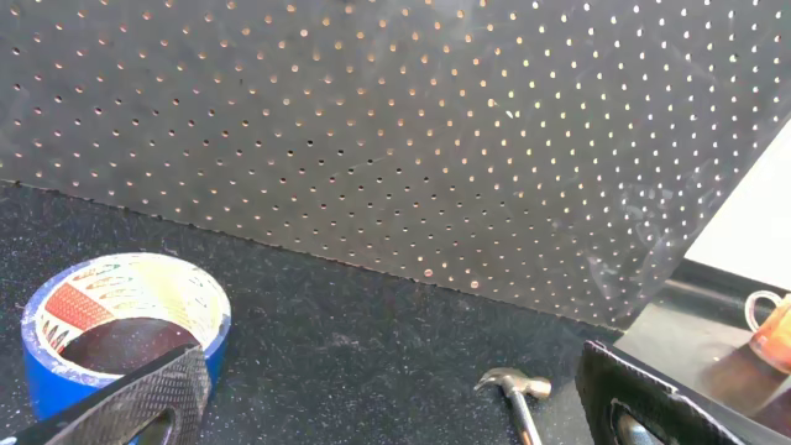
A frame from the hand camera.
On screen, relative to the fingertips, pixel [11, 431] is lower.
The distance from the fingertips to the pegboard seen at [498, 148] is 0.275 m.
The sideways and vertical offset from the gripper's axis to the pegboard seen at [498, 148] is 0.084 m to the right and 0.031 m down.
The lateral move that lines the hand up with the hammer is 0.092 m to the right.
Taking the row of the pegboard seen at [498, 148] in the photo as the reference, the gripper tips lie below it.
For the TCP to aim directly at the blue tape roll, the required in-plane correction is 0.141 m to the left and 0.064 m down.
